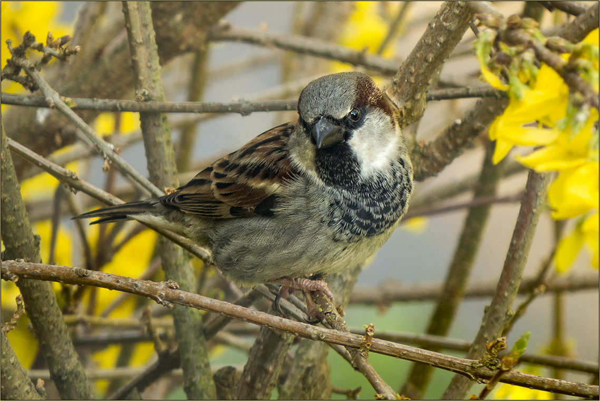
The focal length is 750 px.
The real width of the bird at 297,192 is roughly 6.6 cm.
